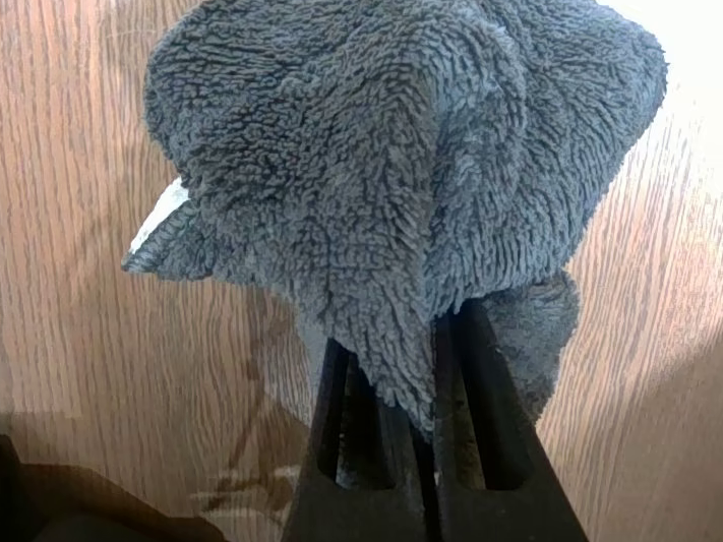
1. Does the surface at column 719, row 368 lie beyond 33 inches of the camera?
No
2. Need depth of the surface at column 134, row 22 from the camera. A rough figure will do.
About 0.42 meters
